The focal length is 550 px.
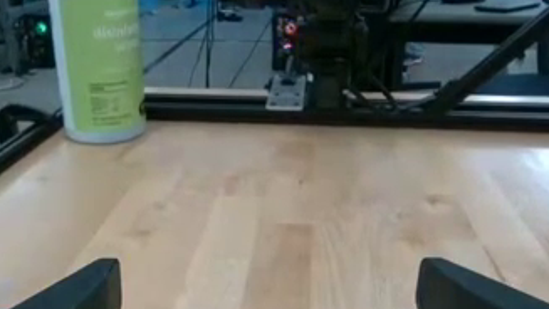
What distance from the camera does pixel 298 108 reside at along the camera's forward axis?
29.48 inches

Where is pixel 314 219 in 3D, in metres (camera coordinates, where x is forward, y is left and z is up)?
(0.499, -0.035, -0.059)

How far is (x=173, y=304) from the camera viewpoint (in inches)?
14.71

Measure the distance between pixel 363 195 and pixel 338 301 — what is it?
17.7 cm

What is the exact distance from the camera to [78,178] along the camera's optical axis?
572mm

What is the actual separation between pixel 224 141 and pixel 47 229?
0.271m

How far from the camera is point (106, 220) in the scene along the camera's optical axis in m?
0.485

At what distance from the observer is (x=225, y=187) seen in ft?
1.841

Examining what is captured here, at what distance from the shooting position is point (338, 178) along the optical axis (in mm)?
585

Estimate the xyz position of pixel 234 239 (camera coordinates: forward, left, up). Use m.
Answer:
(0.462, 0.035, -0.073)

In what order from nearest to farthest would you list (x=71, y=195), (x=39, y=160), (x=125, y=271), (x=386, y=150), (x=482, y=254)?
1. (x=125, y=271)
2. (x=482, y=254)
3. (x=71, y=195)
4. (x=39, y=160)
5. (x=386, y=150)

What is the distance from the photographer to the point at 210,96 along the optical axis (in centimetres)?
80.5

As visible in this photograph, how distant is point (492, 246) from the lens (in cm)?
46.3

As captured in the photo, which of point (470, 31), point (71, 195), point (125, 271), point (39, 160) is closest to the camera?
point (125, 271)

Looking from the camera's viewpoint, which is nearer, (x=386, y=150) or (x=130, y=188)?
(x=130, y=188)

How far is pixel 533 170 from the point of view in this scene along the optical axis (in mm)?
614

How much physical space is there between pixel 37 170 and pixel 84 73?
0.130 meters

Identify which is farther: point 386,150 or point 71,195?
point 386,150

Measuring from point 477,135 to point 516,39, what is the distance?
0.122 meters

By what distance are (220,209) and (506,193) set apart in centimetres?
28.1

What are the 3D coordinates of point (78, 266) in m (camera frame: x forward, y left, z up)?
(0.415, 0.156, -0.089)

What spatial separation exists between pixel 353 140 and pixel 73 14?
368 millimetres

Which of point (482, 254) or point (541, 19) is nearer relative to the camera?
point (482, 254)
